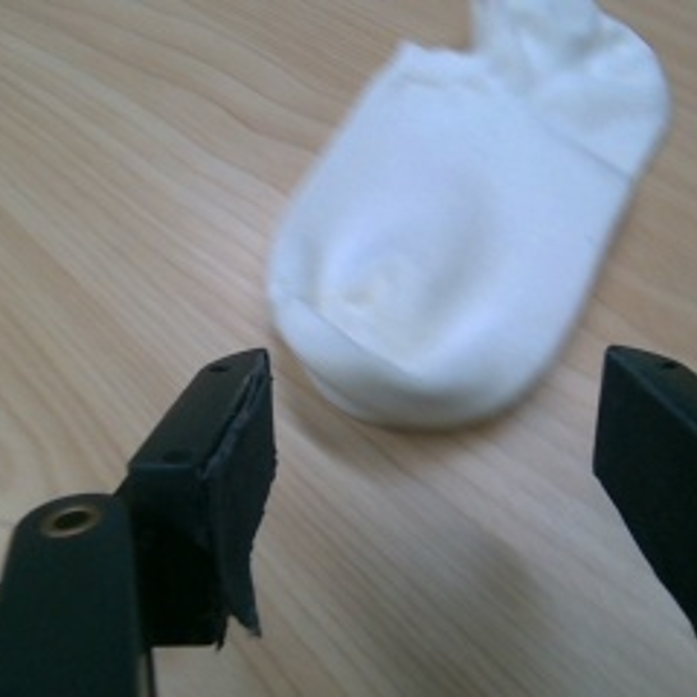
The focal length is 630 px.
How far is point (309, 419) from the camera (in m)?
0.139
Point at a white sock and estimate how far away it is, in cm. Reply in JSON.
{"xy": [442, 239], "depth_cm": 16.3}
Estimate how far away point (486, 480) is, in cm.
13.4
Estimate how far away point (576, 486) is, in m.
0.134
